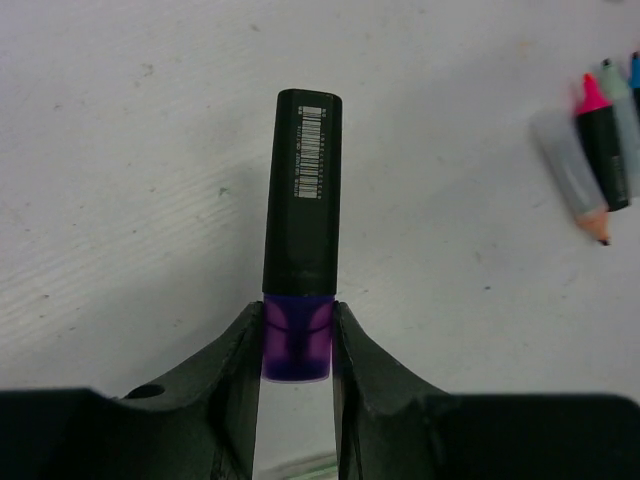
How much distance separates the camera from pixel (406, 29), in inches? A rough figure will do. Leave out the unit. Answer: 9
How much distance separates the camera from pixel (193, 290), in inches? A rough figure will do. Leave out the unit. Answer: 7
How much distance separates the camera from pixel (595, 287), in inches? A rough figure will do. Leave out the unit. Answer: 11
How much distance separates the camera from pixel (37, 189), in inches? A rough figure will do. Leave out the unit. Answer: 7
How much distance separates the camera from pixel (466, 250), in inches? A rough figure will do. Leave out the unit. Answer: 10
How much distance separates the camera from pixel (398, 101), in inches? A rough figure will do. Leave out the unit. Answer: 9
